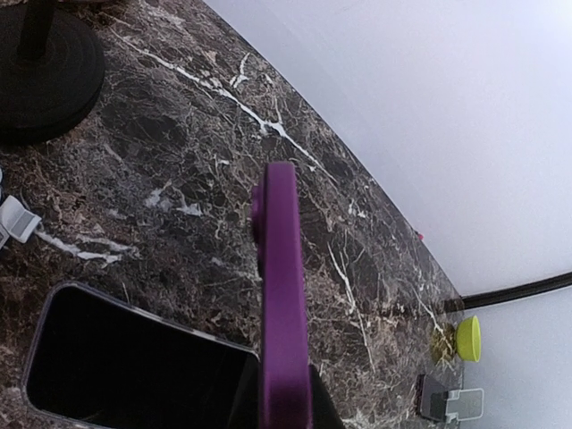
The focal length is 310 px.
| the spot at pixel (525, 176) vs the spot at pixel (154, 118) farther | The spot at pixel (525, 176) |
| the spot at pixel (136, 75) camera range | 20 centimeters |
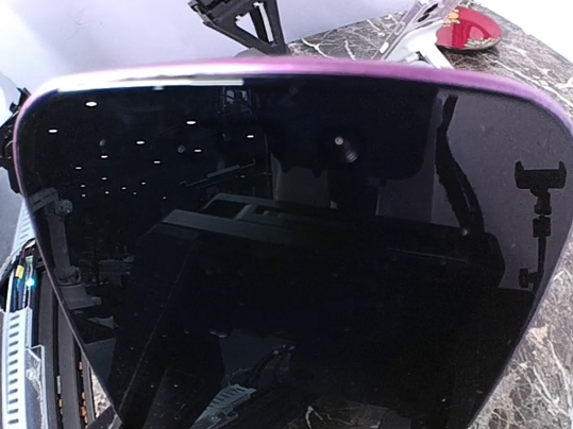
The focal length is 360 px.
| the spot at pixel (403, 12) vs the spot at pixel (321, 121) farther | The spot at pixel (403, 12) |
| the spot at pixel (304, 247) camera range | 5 centimeters |
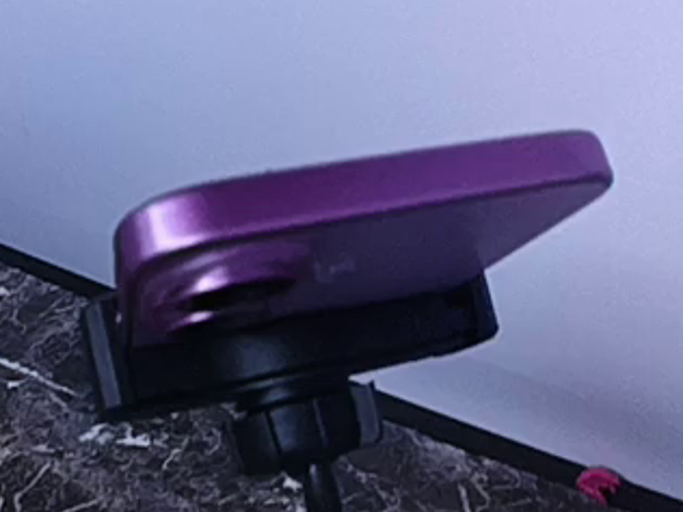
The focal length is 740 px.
| the spot at pixel (340, 52) vs the spot at pixel (312, 476) farther | The spot at pixel (340, 52) |
| the spot at pixel (424, 497) camera range | 37 centimeters |
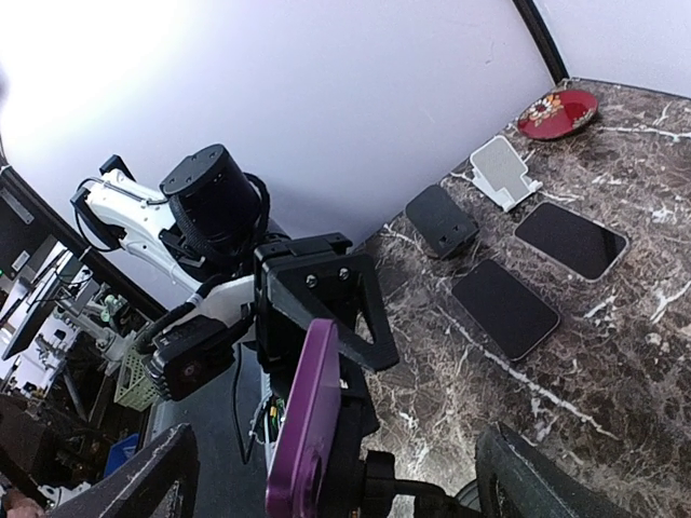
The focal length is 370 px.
| the spot at pixel (414, 145) vs the spot at pixel (610, 445) farther | The spot at pixel (414, 145) |
| the spot at pixel (341, 341) camera range | 18 centimeters |
